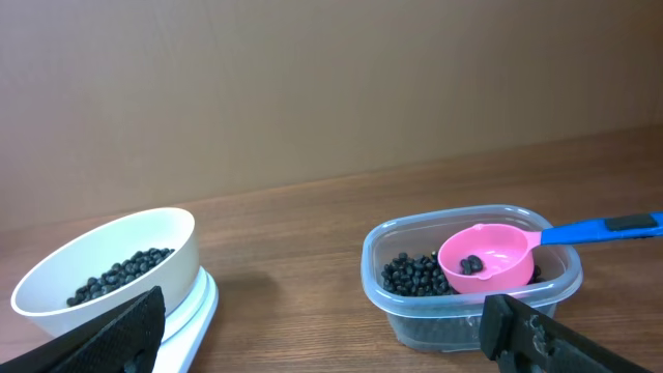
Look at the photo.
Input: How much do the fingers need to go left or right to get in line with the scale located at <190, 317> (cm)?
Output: 13.8 centimeters to the left or so.
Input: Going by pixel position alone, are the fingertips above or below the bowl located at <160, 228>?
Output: In the photo, the fingertips are below the bowl located at <160, 228>.
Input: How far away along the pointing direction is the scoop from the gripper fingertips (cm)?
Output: Roughly 18.2 centimeters ahead of the tips.
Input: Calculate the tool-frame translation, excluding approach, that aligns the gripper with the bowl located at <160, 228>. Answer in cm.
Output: Go 20.8 centimeters to the left and 14.6 centimeters down.
